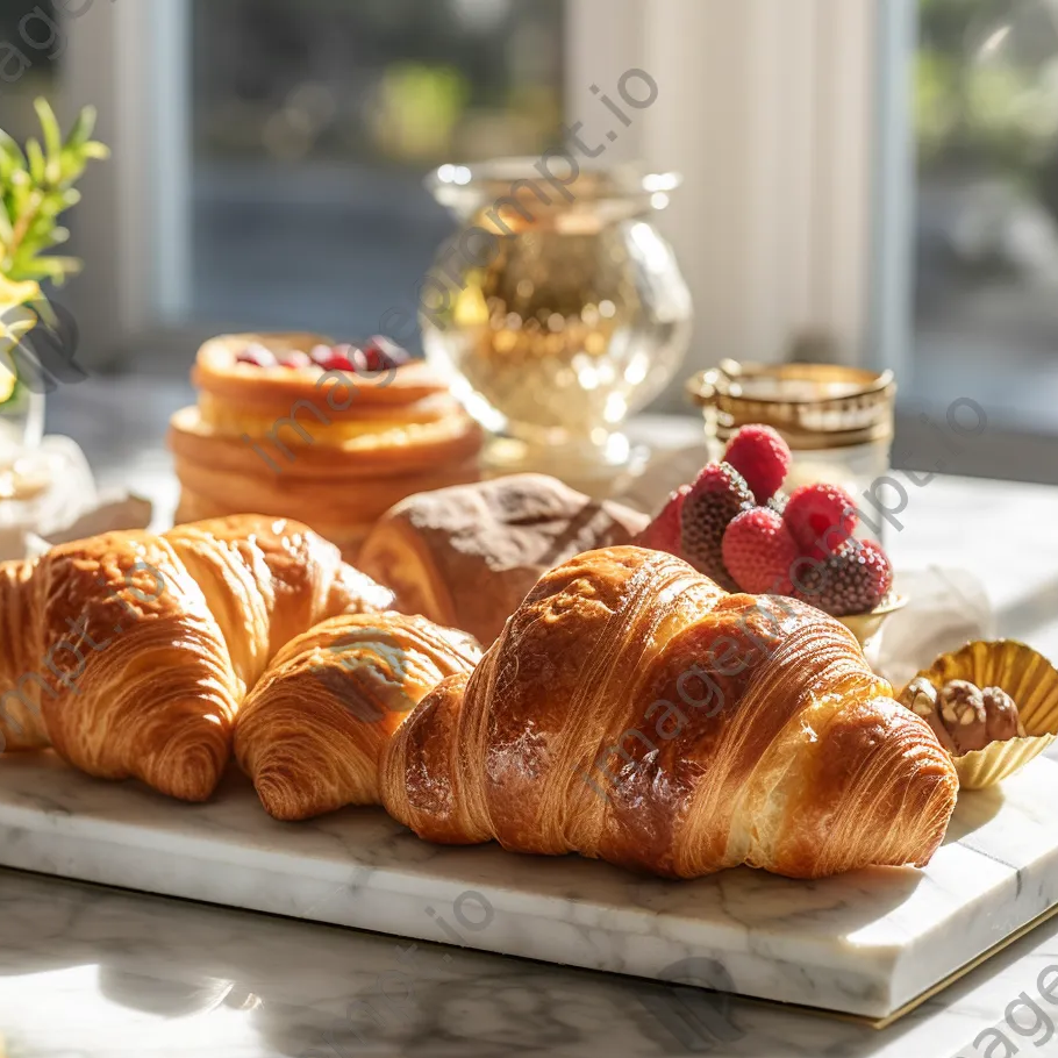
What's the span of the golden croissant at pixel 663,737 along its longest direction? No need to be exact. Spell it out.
Sixteen centimetres
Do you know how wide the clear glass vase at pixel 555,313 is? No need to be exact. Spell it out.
Nine centimetres
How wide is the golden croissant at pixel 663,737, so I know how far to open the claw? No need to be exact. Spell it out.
Seven centimetres
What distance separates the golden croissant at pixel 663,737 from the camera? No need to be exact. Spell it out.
Sixty-six centimetres
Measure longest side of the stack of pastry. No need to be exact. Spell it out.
Ten centimetres
